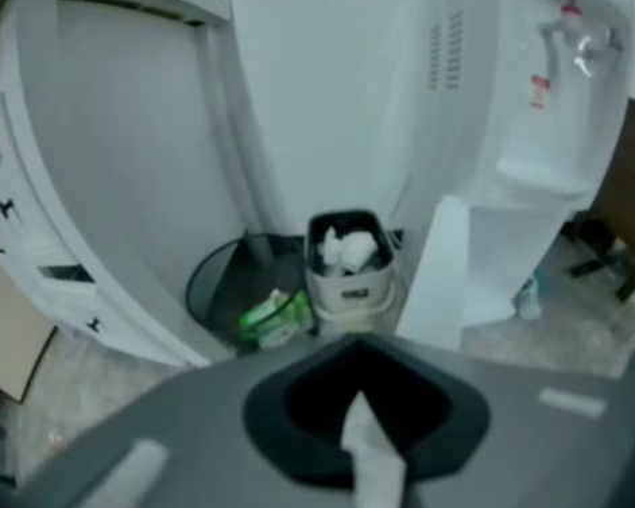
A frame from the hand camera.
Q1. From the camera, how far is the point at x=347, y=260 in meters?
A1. About 0.459 m from the camera.

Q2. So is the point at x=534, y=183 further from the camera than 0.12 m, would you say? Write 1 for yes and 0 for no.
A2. 1

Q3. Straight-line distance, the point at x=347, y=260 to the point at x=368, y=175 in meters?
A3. Roughly 0.252 m in a straight line.

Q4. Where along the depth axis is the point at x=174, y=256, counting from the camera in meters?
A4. It's roughly 0.316 m from the lens.

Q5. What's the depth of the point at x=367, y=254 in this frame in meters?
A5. I'd estimate 0.462 m.

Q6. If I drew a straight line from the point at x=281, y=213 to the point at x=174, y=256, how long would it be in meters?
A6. They're about 0.366 m apart.

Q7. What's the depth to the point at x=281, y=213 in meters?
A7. Depth: 0.634 m.

